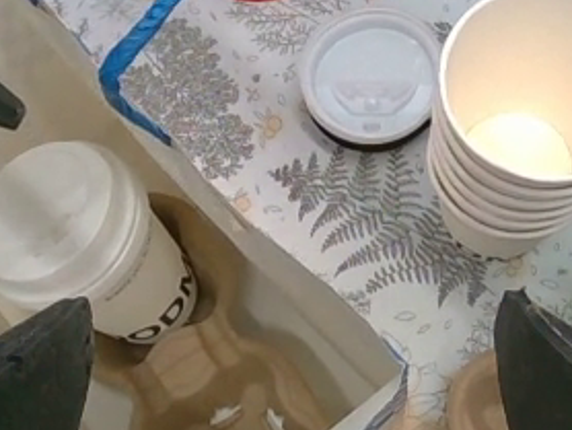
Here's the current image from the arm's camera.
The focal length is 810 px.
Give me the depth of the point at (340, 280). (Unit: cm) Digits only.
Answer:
51.0
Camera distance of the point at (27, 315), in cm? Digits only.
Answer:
50.7
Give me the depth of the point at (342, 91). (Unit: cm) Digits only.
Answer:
51.7
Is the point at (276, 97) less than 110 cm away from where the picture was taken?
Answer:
yes
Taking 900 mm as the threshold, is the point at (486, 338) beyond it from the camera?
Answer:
no
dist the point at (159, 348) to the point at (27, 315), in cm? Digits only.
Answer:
10.0
